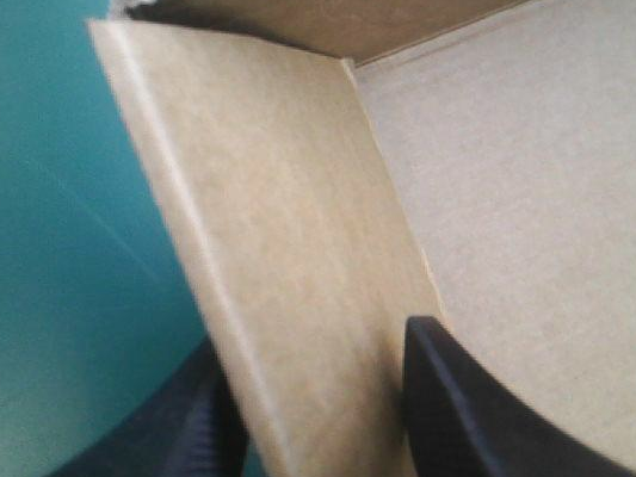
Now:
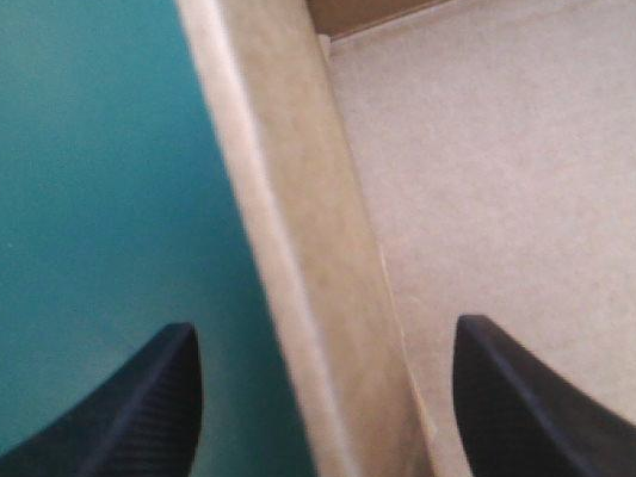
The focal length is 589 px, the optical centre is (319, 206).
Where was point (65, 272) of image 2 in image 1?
[67, 176]
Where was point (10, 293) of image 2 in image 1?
[28, 190]
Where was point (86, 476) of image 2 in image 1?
on the gripper
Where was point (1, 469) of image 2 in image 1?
on the gripper
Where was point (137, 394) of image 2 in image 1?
on the gripper
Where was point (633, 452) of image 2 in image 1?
on the gripper
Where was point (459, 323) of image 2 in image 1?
on the gripper
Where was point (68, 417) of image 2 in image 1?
on the gripper
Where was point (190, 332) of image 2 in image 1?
on the gripper
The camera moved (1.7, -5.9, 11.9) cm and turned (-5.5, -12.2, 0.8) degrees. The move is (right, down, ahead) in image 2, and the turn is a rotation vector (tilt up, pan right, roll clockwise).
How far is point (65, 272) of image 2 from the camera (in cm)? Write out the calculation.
Match in image 1: (67, 176)
Lens distortion: small
Without the rotation = (67, 176) rotated by (5.5, 12.2, -0.8) degrees = (203, 125)
Disparity in y = 125 − 272 = -147 px
Pixels from centre = 125 − 206 = -81 px
Depth = (focal length × move down − pixels from centre × move ahead) / disparity = (589 × (-5.9) − (-81) × 11.9) / (-147) = (-3475.1 − (-963.9)) / (-147) = -2511.2 / (-147) = 17.1 cm
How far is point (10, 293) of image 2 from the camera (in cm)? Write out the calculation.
Match in image 1: (28, 190)
Lens distortion: small
Without the rotation = (28, 190) rotated by (5.5, 12.2, -0.8) degrees = (169, 139)
Disparity in x = 169 − 10 = 159 px
Pixels from centre = 169 − 319 = -150 px
Depth = (focal length × move right − pixels from centre × move ahead) / disparity = (589 × 1.7 − (-150) × 11.9) / 159 = (1001.3 − (-1785)) / 159 = 2786.3 / 159 = 17.5 cm
